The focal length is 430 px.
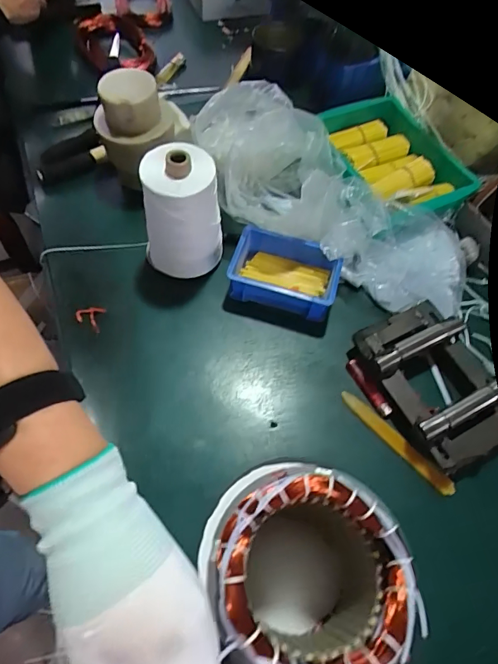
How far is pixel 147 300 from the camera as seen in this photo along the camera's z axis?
612mm

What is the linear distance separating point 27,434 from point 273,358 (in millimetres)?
376

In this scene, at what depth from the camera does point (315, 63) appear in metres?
0.793

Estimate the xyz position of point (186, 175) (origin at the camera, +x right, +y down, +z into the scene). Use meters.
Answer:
(-0.072, -0.180, 0.498)

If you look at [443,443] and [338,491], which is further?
[443,443]

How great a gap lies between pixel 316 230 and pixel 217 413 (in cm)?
27.9

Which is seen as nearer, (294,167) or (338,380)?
(338,380)

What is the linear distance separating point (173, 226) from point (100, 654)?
0.440 meters

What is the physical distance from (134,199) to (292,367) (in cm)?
36.5

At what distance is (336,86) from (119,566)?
0.811 metres

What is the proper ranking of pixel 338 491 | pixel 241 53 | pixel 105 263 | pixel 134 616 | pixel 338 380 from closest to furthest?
pixel 134 616 → pixel 338 491 → pixel 338 380 → pixel 105 263 → pixel 241 53

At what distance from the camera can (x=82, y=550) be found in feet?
0.734

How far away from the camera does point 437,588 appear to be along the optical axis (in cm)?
54.8

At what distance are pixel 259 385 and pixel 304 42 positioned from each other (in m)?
0.610

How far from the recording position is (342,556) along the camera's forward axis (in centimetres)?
43.9

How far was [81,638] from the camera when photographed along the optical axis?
21.3 centimetres

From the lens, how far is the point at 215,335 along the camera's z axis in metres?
0.587

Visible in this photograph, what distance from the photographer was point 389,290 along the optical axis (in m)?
0.607

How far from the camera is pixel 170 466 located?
0.506 metres

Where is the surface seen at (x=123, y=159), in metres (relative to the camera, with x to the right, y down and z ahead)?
(-0.195, -0.267, 0.670)

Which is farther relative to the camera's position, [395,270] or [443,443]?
[395,270]

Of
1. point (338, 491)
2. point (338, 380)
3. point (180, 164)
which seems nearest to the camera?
point (338, 491)

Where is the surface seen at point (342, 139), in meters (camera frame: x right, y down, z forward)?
(0.153, -0.315, 0.709)
